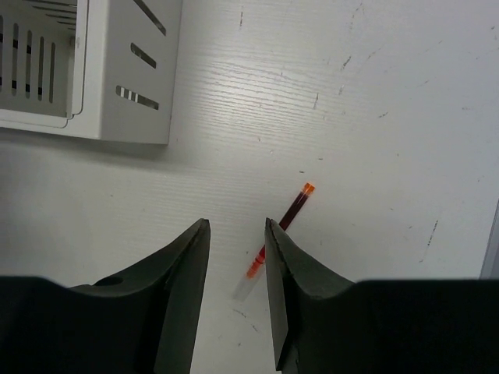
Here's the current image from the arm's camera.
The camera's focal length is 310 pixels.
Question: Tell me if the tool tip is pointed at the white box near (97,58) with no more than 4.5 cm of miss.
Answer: No.

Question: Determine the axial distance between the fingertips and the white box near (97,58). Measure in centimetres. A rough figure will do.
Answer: Still 9 cm.

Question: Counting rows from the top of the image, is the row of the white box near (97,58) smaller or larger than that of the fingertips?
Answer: The row number is smaller for the white box near (97,58).

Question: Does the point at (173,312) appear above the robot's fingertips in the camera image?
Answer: No.

